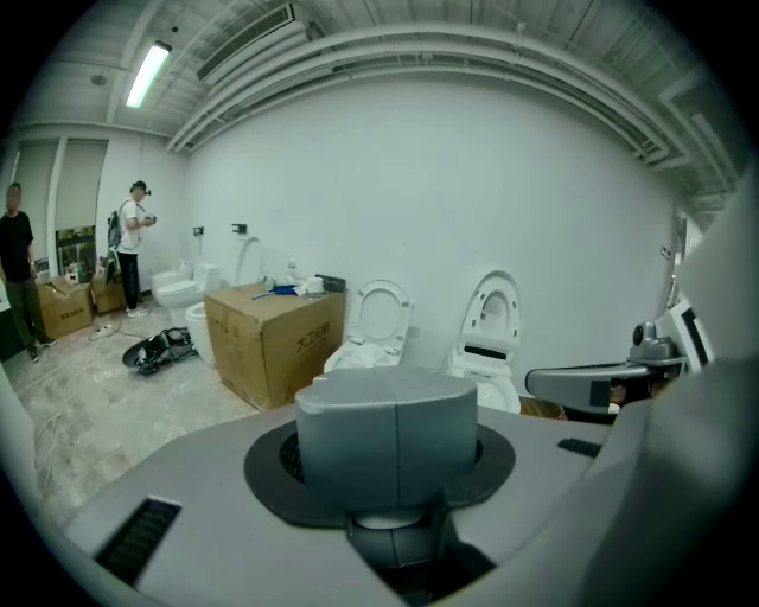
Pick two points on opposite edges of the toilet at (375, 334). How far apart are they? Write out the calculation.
Real span ≈ 36.9 cm
Opposite edges: (349, 322), (404, 347)
Span in the image = √((404 − 349)² + (347 − 322)²) = 60 px
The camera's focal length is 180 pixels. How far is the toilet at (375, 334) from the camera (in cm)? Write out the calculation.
Distance from the camera = focal length × real span ÷ span in the image = 180 × 36.9 ÷ 60 = 110.7 cm
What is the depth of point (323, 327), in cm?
116.2
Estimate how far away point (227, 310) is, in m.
0.73
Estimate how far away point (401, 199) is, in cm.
114.9
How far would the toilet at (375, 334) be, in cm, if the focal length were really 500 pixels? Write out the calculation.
Distance from the camera = focal length × real span ÷ span in the image = 500 × 36.9 ÷ 60 = 307.5 cm
